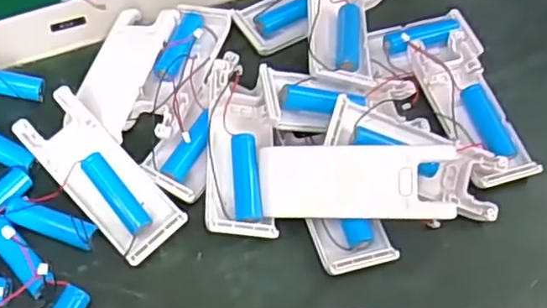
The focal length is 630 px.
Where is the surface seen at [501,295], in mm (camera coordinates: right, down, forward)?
(121, 77, 353)

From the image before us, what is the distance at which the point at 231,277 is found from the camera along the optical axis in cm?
34.0

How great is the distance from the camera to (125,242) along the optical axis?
336 millimetres

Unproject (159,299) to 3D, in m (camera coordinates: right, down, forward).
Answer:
(-0.061, 0.077, 0.327)

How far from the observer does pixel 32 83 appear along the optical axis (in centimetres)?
37.4

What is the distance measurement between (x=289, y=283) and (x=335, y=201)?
0.050 meters

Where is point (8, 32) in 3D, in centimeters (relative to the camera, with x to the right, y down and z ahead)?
(-17.4, -7.9, 40.3)

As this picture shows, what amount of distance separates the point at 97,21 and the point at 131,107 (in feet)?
0.275

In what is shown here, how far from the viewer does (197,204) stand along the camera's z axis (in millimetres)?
352

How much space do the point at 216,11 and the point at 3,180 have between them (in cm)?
17.5

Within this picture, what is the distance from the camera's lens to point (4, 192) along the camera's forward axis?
1.100 feet

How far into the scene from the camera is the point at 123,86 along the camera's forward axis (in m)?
0.377

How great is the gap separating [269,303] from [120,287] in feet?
0.261

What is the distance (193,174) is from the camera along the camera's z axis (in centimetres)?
36.4

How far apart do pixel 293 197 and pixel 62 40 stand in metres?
0.189

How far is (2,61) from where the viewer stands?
1.286 ft

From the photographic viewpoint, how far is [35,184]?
35.0cm

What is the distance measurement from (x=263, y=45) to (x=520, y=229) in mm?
190
